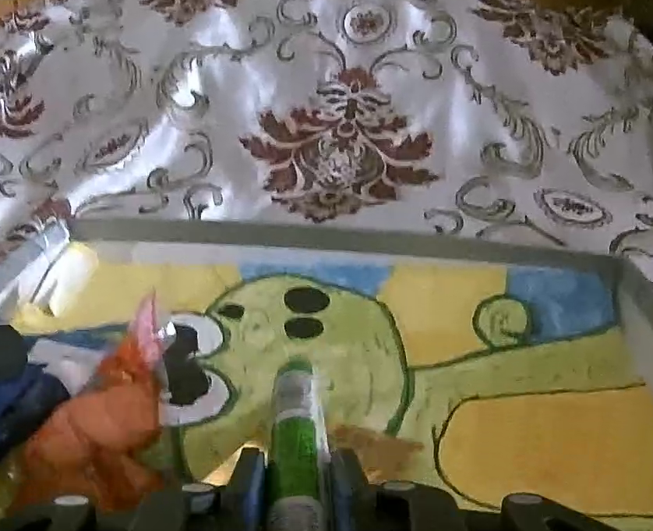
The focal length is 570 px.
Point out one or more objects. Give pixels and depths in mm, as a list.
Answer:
- slim green tube snack [297, 405]: 142 mm
- orange packet [110, 429]: 192 mm
- tray [367, 242]: 338 mm

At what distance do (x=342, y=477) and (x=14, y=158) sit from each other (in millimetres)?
477

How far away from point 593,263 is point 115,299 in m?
0.283

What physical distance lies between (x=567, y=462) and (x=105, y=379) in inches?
7.58

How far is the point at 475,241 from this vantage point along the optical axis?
13.01 inches

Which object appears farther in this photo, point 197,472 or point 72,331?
point 72,331

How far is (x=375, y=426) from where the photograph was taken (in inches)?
9.32

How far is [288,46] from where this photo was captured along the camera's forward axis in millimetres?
553

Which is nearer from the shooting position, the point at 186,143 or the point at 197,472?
the point at 197,472

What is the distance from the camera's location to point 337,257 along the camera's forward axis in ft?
1.118

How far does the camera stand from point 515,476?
0.212 metres

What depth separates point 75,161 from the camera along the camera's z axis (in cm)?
45.8

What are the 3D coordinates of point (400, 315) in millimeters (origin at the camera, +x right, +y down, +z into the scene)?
(40, 26, 309)

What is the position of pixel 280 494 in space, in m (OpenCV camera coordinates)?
(-0.010, 0.049, 0.116)

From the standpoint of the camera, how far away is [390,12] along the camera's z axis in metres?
0.586

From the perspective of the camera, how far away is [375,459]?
21.9cm

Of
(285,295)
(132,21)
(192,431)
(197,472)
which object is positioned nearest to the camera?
(197,472)

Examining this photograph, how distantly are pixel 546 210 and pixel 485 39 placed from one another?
0.245 meters
